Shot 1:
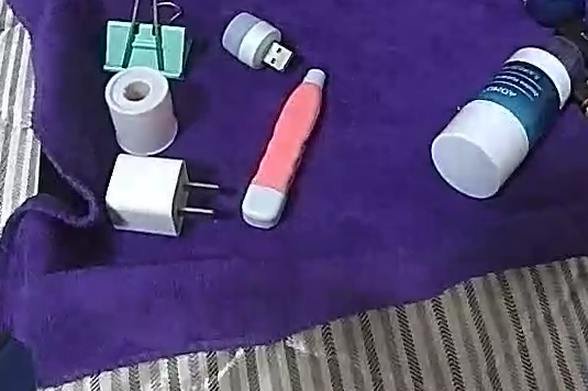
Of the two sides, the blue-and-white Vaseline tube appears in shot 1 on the right.
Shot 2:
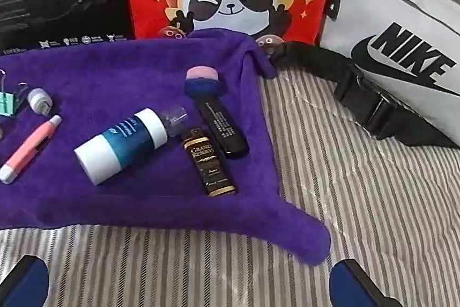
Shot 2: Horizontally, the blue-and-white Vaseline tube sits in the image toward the left.
